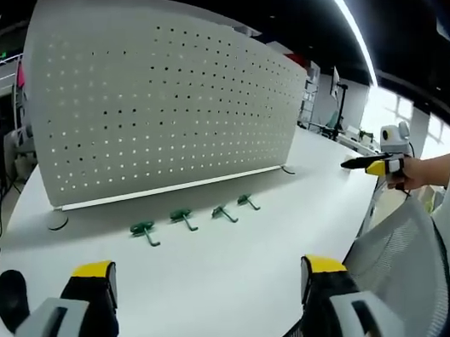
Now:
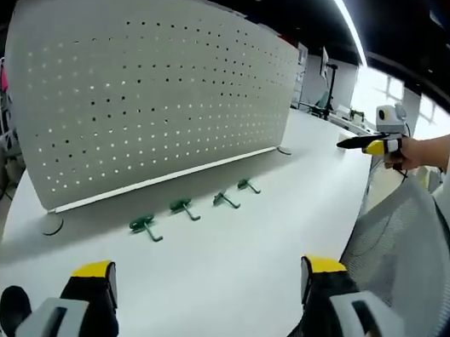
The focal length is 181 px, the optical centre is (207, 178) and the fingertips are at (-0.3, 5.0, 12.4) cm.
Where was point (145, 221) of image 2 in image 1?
[145, 226]
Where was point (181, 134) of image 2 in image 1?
[186, 148]
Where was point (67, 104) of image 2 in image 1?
[82, 111]
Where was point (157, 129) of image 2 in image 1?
[164, 142]
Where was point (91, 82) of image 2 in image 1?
[105, 92]
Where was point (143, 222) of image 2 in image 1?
[143, 227]
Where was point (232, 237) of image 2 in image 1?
[228, 248]
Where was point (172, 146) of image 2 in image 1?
[177, 159]
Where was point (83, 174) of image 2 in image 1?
[91, 177]
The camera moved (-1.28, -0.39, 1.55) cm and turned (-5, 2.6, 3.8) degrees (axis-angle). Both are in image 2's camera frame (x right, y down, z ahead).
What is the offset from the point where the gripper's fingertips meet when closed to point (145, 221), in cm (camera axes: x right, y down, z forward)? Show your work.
In image 1: (145, 226)
Lens distortion: small
Corrected for the turn = (145, 226) rotated by (5, -2.6, -3.8) degrees = (140, 214)
Parallax in y = 214 - 221 = -7 px, too small to triangulate
Depth by eye ≈ 26.5 cm
Right of the camera ≈ -9.7 cm
Down from the camera ≈ 6.6 cm
Offset = (right, down, depth) - fingertips = (-9.7, 6.6, 26.5) - (-0.3, 5.0, 12.4) = (-9.4, 1.6, 14.1) cm
Between the fingers? no
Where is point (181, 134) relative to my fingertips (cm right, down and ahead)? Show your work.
In image 1: (186, 148)
Lens distortion: small
Corrected for the turn = (186, 148) rotated by (5, -2.6, -3.8) degrees = (175, 133)
Parallax in x = 175 - 181 = -6 px, too small to triangulate
Depth by eye ≈ 34.9 cm
Right of the camera ≈ -5.3 cm
Down from the camera ≈ -8.9 cm
Offset = (right, down, depth) - fingertips = (-5.3, -8.9, 34.9) - (-0.3, 5.0, 12.4) = (-5.0, -13.9, 22.5) cm
Between the fingers? no
